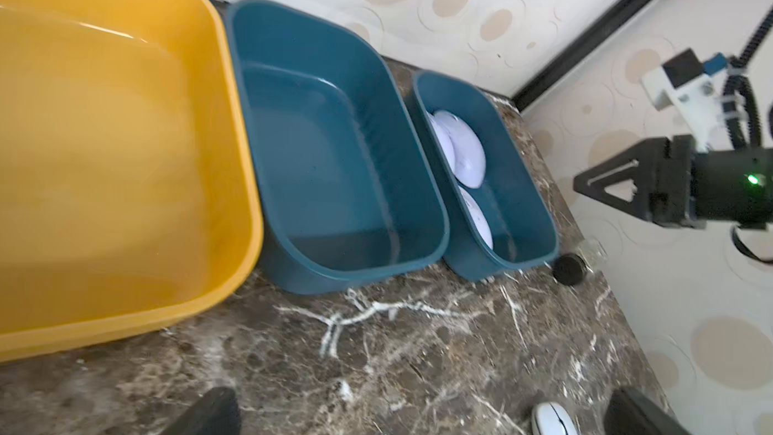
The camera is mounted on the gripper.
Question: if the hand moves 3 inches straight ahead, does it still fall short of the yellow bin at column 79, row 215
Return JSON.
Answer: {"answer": true}

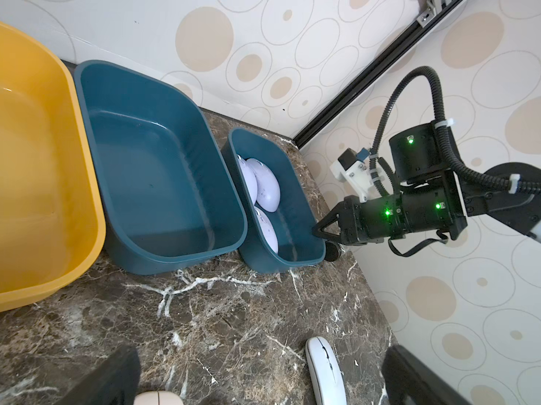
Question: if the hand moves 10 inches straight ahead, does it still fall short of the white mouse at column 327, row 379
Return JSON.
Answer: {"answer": false}

